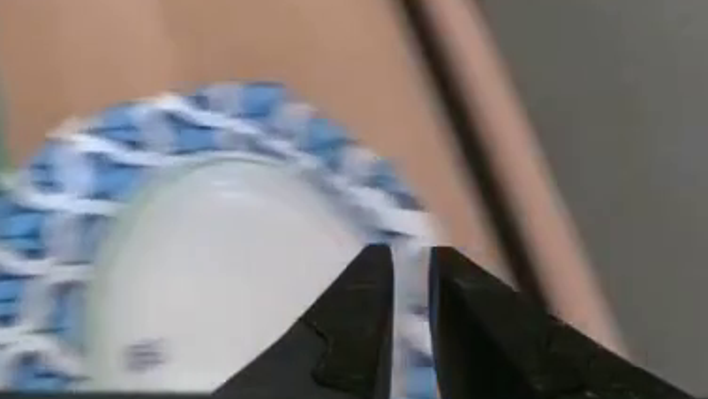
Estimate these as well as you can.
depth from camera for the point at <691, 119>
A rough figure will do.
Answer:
about 1159 millimetres
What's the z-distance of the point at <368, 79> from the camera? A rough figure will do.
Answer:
about 292 millimetres
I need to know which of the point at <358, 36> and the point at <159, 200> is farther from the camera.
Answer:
the point at <358, 36>
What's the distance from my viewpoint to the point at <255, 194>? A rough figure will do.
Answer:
about 236 millimetres
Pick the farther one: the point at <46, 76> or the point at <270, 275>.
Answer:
the point at <46, 76>
